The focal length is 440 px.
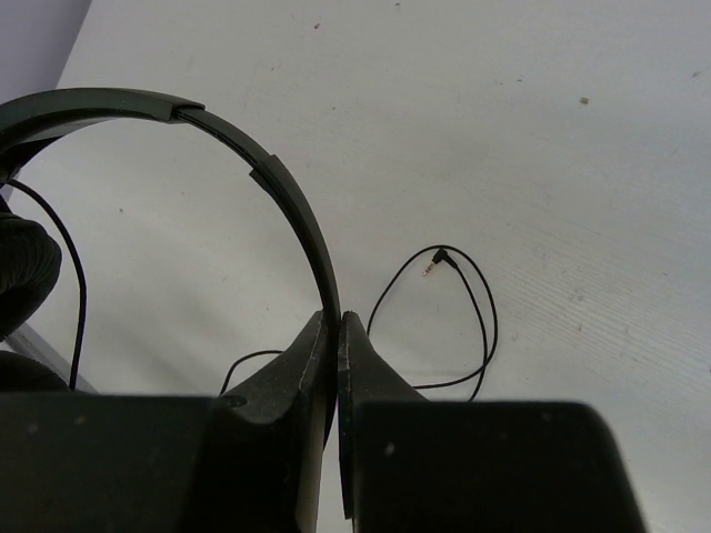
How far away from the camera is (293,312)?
0.430 metres

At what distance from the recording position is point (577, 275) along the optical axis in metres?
0.330

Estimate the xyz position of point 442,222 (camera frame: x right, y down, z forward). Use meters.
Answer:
(0.076, -0.044, 0.379)

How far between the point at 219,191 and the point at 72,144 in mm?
298

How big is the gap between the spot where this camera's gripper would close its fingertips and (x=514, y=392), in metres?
0.241

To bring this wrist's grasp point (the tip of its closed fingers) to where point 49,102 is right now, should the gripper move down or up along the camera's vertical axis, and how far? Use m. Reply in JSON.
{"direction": "up", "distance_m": 0.060}

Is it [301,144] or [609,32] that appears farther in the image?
[301,144]

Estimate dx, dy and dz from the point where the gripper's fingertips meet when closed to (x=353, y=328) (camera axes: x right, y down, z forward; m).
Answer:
(0.006, -0.001, -0.024)

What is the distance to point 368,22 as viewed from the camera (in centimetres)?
43.8

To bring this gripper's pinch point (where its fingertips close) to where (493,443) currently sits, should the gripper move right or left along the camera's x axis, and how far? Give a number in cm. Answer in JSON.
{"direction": "right", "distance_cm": 1.6}

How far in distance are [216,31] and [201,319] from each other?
350 mm

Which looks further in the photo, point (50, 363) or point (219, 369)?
point (50, 363)

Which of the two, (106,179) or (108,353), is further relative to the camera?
(106,179)

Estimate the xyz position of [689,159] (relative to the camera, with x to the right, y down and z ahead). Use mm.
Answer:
(240, -82, 310)

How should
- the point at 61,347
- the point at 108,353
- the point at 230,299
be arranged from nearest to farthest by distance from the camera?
the point at 230,299
the point at 108,353
the point at 61,347

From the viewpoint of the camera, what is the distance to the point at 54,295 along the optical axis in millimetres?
590

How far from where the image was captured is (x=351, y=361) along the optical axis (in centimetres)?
9.8

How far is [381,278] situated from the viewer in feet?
1.300

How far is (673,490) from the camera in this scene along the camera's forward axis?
0.948 feet

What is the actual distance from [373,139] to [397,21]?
0.398 feet

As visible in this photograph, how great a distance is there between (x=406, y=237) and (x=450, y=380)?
13.0 cm

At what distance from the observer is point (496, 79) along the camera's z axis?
1.234 feet

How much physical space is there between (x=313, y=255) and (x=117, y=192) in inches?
21.42

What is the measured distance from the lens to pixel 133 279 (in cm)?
53.0

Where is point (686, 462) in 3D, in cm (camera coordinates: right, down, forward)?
(22.1, 12.7, 28.8)

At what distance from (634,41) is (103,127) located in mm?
622

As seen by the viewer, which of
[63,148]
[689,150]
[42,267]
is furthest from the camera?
[63,148]
